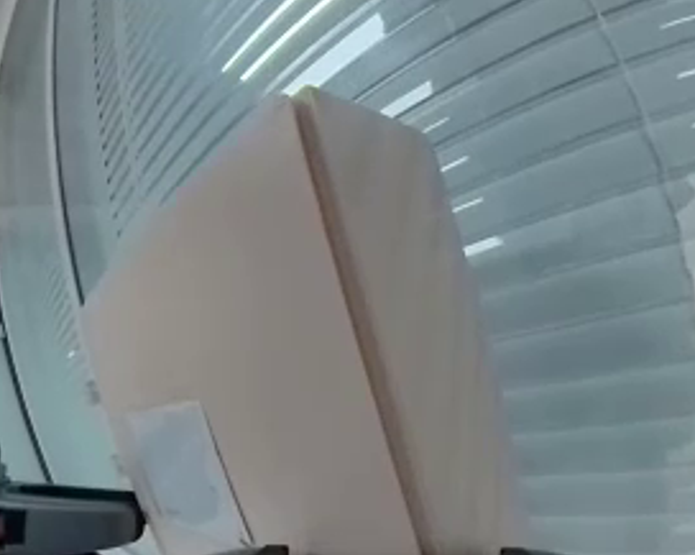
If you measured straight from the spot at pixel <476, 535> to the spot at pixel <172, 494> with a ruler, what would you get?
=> The distance is about 10.6 cm.
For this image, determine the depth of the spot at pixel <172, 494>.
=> Roughly 11.9 cm.
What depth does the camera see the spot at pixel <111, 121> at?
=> I'd estimate 38.9 cm.
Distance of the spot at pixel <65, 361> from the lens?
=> 57.7 cm or so.
